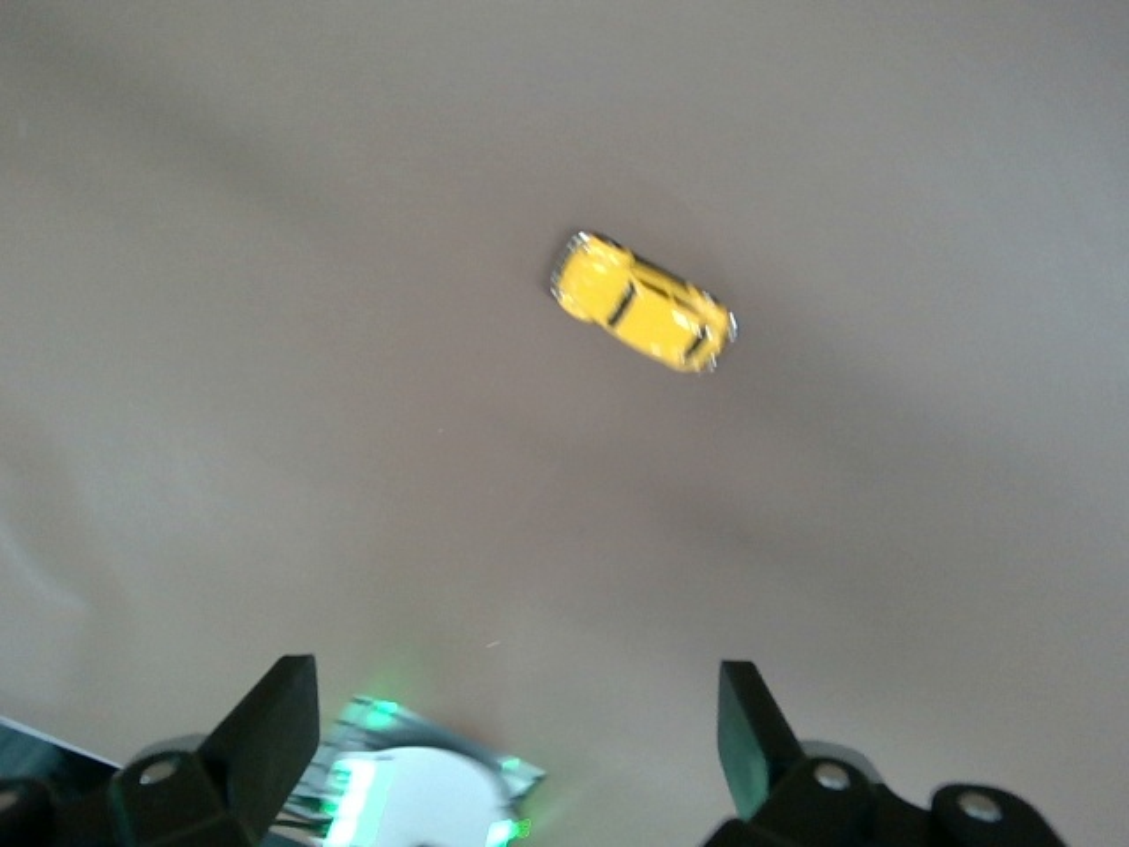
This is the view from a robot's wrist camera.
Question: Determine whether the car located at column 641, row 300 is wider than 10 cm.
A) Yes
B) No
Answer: B) No

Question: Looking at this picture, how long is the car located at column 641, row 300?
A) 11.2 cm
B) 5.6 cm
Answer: A) 11.2 cm

